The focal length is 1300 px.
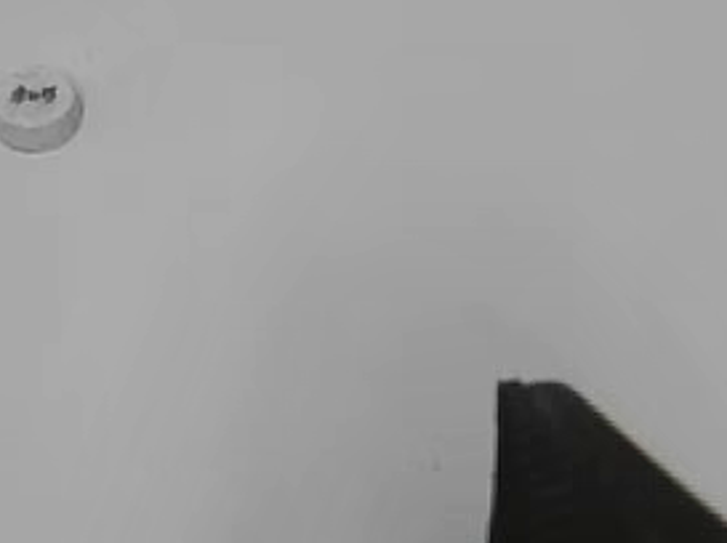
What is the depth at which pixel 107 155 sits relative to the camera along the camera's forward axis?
441 millimetres

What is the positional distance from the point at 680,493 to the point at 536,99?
0.383 metres

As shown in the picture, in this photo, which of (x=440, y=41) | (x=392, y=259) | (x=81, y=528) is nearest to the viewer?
(x=81, y=528)

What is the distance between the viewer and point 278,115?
1.509 feet

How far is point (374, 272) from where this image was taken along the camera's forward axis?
424mm

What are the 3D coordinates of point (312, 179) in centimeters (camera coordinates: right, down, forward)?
(-1.7, -3.1, 44.5)

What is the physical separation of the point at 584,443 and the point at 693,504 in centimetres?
1.0

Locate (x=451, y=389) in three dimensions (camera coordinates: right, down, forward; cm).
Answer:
(2.6, 3.6, 40.2)

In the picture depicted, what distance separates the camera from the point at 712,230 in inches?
17.51

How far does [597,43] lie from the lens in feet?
1.613

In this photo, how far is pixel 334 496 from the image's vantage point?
379 mm

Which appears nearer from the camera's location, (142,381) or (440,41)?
(142,381)

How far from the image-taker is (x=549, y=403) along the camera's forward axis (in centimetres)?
11.4

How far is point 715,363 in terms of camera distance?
16.33 inches

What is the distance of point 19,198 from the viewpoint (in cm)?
42.6

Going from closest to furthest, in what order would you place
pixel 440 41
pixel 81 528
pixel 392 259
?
pixel 81 528, pixel 392 259, pixel 440 41

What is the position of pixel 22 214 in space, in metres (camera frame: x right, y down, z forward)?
(-0.112, -0.019, 0.423)

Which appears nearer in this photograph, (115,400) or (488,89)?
(115,400)

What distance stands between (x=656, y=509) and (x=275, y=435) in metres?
0.297

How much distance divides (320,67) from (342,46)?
0.014m

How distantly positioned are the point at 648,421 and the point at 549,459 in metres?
0.307

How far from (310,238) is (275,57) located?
0.273 feet

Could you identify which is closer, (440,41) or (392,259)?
(392,259)
